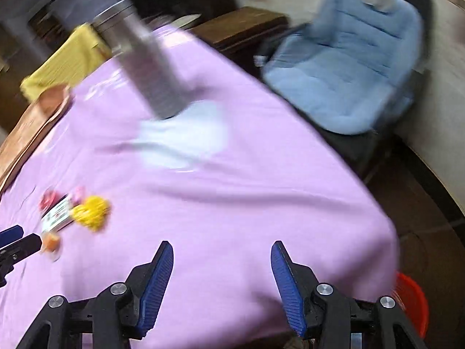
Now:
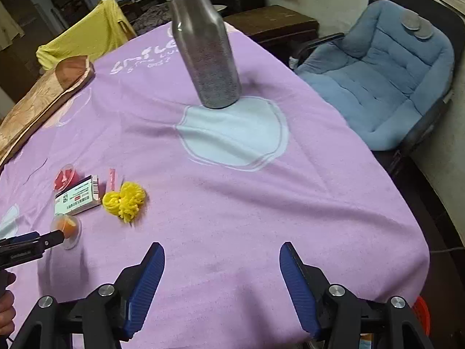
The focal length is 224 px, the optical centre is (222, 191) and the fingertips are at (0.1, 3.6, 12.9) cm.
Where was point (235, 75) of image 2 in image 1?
[177, 84]
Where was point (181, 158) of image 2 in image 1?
[135, 169]
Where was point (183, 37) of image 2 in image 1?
[125, 58]
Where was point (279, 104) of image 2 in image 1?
[221, 103]
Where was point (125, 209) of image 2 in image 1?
[90, 219]
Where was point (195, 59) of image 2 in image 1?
[136, 76]
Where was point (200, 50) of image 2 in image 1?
[138, 67]
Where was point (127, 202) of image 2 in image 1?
[92, 212]
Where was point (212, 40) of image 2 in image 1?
[146, 56]
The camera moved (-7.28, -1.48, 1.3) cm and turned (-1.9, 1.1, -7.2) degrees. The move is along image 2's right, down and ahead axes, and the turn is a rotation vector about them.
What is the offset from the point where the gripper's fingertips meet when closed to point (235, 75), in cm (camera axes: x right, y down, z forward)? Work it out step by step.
Same point in image 1: (177, 84)
Lens distortion: too large to triangulate
Depth by eye ≈ 29.9 cm
Right of the camera ≈ 2.0 cm
Down from the camera ≈ -17.1 cm
From the fingertips = (right, down, depth) − fingertips = (2.0, -17.1, 29.9) − (0.1, 3.6, 12.9) = (1.9, -20.7, 17.0) cm
Between the fingers? no
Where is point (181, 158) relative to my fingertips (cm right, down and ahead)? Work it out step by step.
Same point in image 1: (135, 169)
Lens distortion: too large to triangulate
Depth by eye ≈ 30.0 cm
Right of the camera = (x − centre x) × depth / focal length = (181 − 222) × 30.0 / 224 = -5.5 cm
Down from the camera = (y − centre y) × depth / focal length = (158 − 191) × 30.0 / 224 = -4.4 cm
From the fingertips = (right, down, depth) − fingertips = (-5.5, -4.4, 30.0) − (0.1, 3.6, 12.9) = (-5.6, -8.0, 17.1) cm
Between the fingers? no
